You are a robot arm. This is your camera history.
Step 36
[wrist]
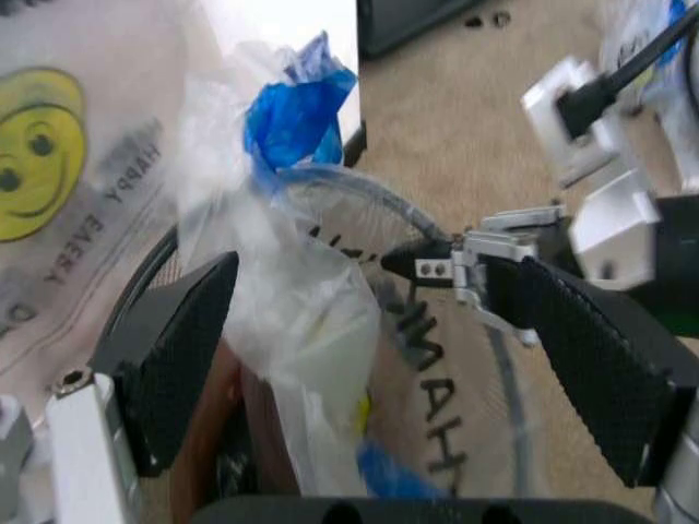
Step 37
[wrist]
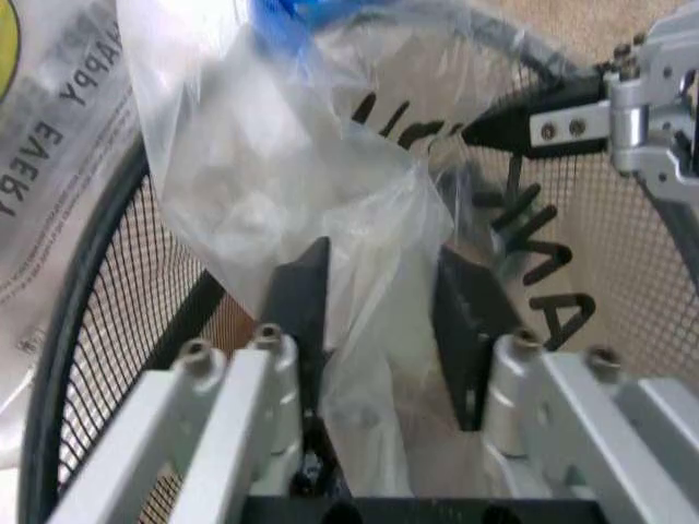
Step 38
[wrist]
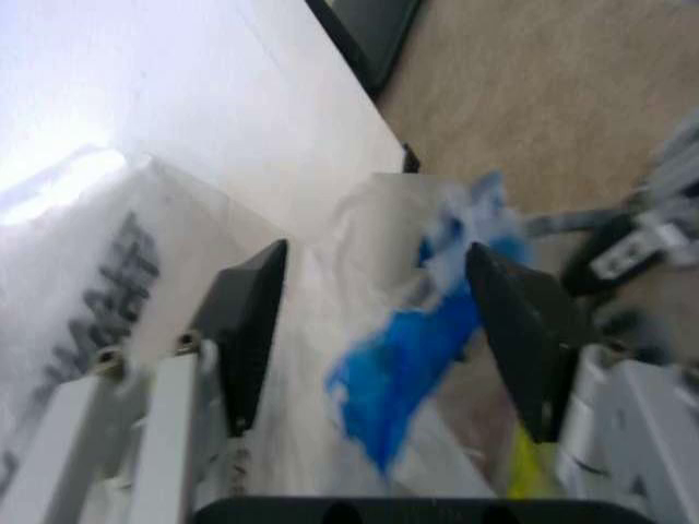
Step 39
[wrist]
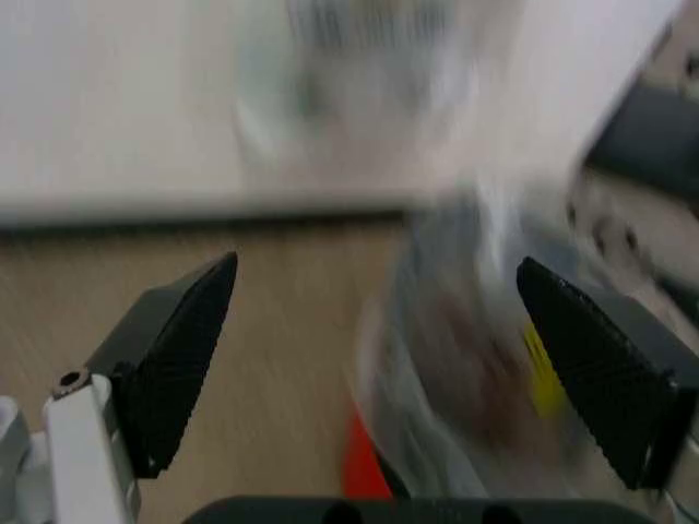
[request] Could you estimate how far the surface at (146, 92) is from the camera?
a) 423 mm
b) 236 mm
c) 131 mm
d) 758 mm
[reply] a
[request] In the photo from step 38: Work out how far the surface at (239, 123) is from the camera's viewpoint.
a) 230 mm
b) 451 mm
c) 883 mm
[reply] b
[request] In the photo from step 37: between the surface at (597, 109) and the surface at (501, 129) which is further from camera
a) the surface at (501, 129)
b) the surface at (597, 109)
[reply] a
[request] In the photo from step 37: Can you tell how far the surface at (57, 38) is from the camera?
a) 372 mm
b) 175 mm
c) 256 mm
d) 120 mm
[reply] c
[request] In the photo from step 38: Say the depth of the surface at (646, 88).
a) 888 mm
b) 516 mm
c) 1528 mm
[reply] b
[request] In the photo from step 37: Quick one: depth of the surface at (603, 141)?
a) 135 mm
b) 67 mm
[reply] a
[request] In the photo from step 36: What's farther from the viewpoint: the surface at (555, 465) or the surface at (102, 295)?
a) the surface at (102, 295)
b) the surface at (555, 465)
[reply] b
